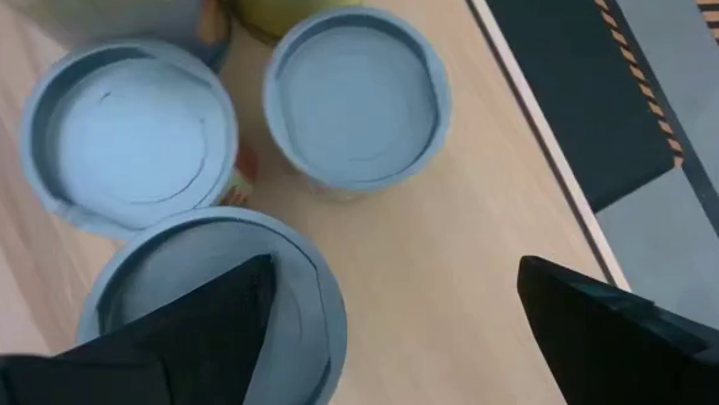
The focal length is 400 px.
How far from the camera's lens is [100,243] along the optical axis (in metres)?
0.217

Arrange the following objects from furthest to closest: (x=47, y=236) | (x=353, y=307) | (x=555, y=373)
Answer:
(x=47, y=236), (x=353, y=307), (x=555, y=373)

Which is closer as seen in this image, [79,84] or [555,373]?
[555,373]

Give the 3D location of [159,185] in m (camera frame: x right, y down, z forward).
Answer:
(-0.064, -0.006, 0.128)

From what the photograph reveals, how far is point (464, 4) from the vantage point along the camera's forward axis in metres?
0.210

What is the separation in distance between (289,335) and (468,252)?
0.120 metres

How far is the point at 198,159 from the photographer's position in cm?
13.0

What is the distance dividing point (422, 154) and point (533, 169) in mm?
99

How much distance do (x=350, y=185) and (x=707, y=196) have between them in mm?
1422

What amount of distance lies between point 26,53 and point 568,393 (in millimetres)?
294

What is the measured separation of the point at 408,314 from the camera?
19.3 cm

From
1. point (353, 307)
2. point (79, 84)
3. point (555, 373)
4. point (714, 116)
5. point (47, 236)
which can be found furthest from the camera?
point (714, 116)

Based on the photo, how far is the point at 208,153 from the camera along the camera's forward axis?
130 mm

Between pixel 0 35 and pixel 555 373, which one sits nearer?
pixel 555 373

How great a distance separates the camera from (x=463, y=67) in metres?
0.207

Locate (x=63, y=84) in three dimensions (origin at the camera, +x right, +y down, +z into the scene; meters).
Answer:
(-0.092, -0.037, 0.123)

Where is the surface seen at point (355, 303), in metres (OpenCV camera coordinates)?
(-0.002, 0.048, 0.190)

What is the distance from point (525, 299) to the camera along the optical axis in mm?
104

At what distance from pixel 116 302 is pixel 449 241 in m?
0.145

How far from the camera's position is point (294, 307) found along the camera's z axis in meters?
0.105

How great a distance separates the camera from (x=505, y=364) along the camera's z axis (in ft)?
0.645

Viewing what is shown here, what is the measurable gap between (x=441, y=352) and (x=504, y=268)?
52 mm

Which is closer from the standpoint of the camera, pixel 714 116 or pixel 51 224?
pixel 51 224
